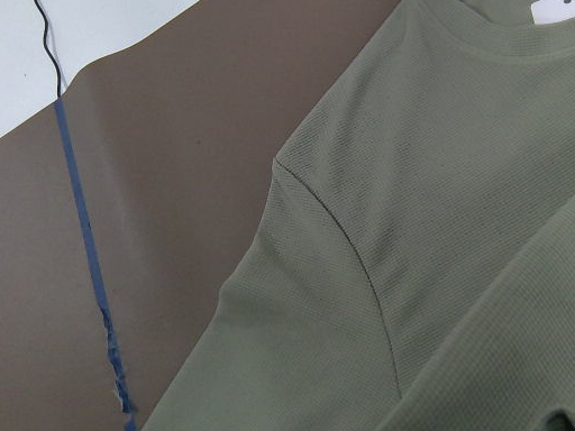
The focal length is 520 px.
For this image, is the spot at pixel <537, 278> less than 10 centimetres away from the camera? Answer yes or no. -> No
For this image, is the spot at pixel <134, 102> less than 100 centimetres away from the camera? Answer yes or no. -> Yes
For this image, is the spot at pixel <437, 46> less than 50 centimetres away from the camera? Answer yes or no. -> Yes
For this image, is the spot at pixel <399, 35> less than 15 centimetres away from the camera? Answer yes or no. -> No
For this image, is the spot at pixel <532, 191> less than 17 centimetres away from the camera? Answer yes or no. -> No
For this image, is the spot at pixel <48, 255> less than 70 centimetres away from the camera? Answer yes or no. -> Yes
